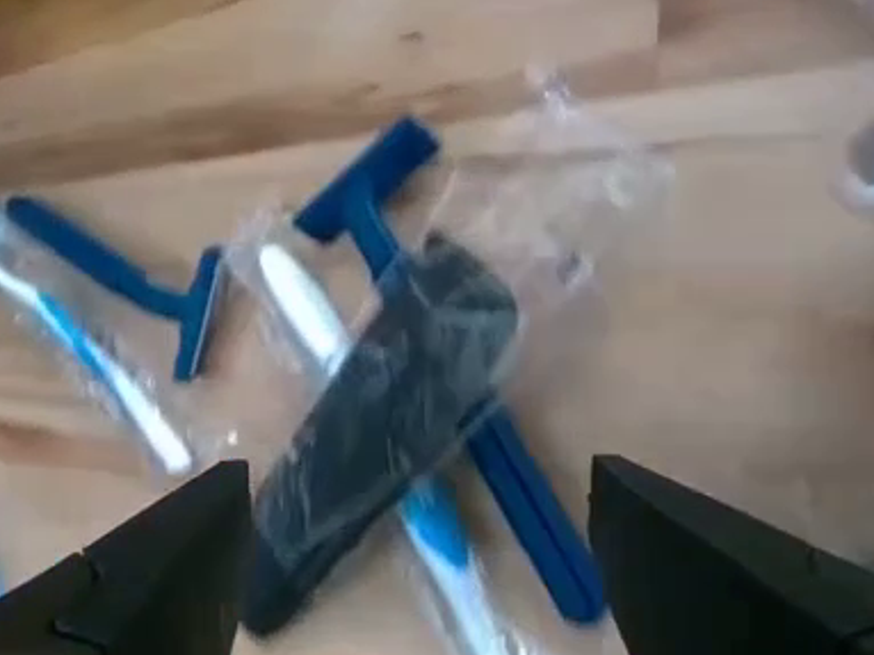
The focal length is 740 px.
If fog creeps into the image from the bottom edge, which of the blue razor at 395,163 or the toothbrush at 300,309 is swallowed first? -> The toothbrush.
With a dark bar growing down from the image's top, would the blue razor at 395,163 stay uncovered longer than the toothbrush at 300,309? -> No.
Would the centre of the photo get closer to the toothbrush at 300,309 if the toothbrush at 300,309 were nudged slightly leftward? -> No.
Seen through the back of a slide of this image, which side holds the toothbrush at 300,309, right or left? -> Right.
